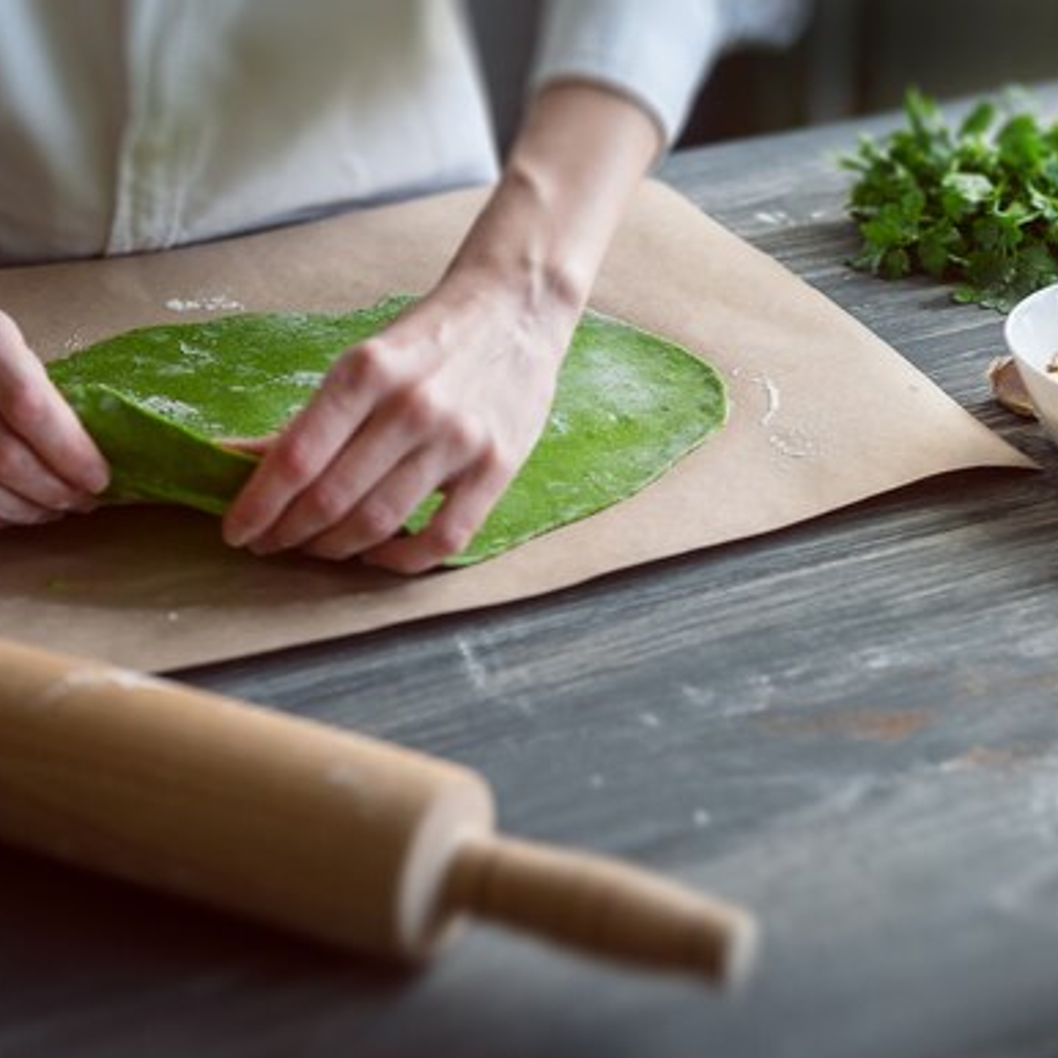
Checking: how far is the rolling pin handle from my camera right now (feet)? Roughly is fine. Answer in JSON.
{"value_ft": 3}
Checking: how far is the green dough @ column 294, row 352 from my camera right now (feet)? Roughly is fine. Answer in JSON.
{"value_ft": 4}
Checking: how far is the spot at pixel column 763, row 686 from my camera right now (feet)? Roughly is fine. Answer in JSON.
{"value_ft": 4}
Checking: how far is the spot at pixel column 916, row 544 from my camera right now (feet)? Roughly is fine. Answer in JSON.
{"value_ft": 4}
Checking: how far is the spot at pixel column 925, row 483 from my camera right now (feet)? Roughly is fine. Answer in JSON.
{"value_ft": 4}
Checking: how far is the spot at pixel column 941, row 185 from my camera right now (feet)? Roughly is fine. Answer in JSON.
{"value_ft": 5}
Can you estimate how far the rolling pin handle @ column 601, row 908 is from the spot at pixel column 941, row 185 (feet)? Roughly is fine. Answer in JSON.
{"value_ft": 2}
